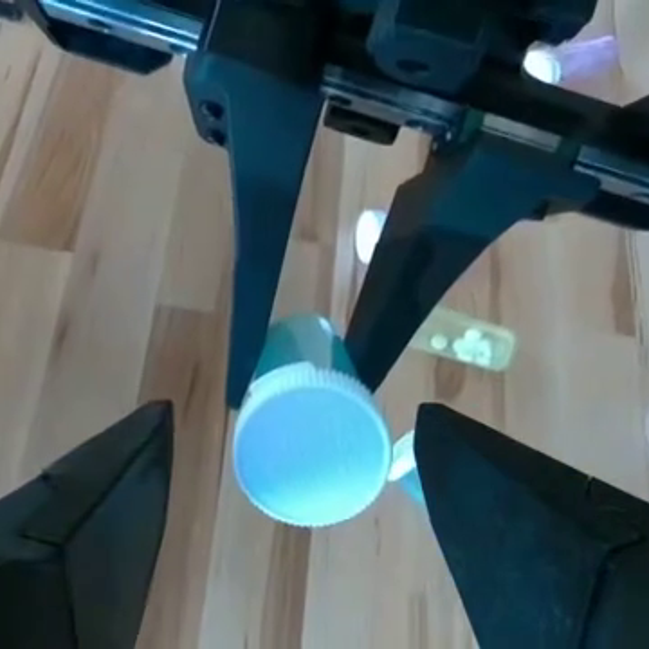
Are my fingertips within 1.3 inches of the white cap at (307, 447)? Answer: Yes.
